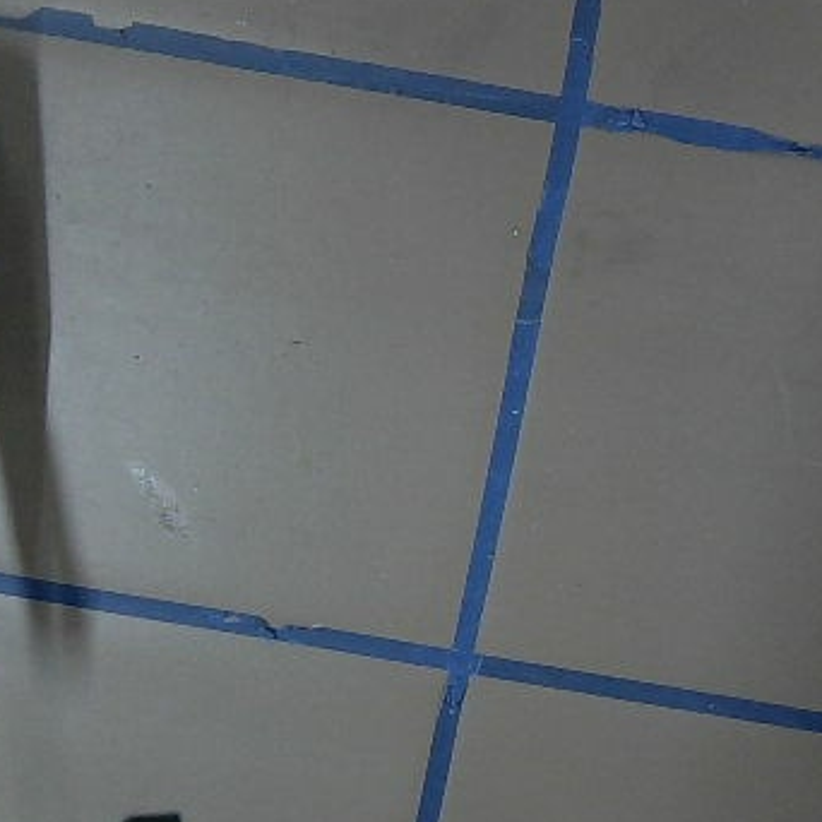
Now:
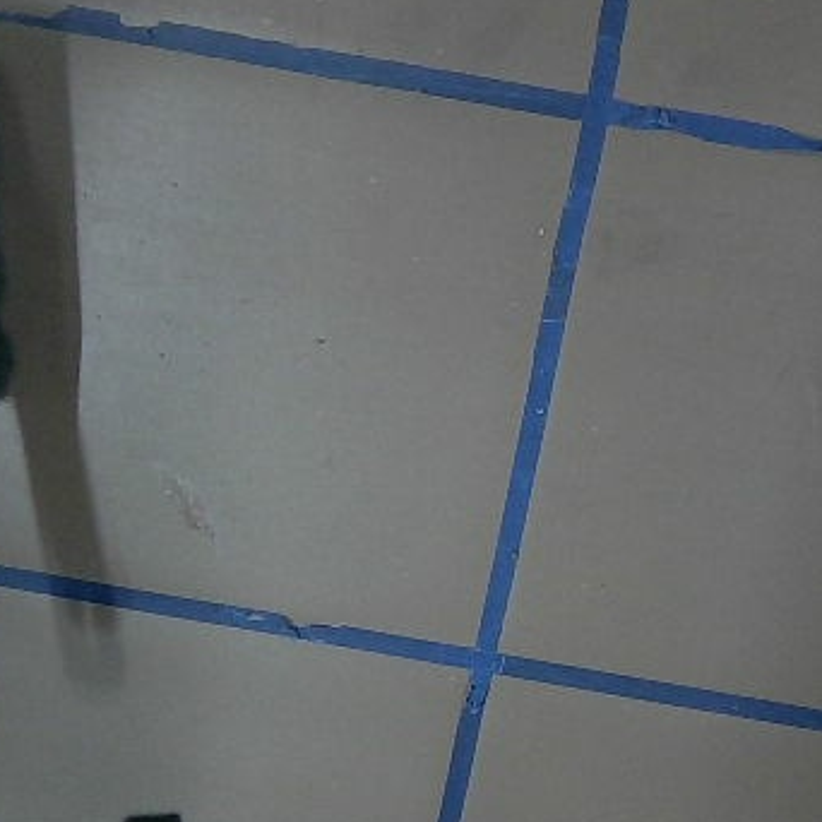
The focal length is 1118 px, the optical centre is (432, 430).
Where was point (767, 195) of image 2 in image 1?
[740, 196]
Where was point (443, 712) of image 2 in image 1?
[420, 713]
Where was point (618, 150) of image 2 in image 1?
[592, 151]
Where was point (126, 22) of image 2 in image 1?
[98, 24]
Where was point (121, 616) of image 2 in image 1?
[94, 618]
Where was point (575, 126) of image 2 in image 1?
[549, 127]
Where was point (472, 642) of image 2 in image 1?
[448, 643]
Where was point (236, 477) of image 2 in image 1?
[211, 479]
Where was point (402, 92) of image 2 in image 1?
[376, 93]
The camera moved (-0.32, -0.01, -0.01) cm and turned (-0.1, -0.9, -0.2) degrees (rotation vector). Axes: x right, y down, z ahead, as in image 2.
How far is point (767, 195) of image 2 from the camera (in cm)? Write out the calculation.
In image 1: (740, 196)
Lens distortion: small
With the camera's turn undone = (740, 196) rotated by (0.1, 0.9, 0.2) degrees = (760, 194)
Parallax in x = 760 - 767 = -7 px, too small to triangulate
Depth ≈ 44.5 cm
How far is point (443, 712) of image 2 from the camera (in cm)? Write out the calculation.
In image 1: (420, 713)
Lens distortion: small
With the camera's turn undone = (420, 713) rotated by (0.1, 0.9, 0.2) degrees = (437, 711)
Parallax in x = 437 - 443 = -6 px, too small to triangulate
Depth ≈ 50.7 cm
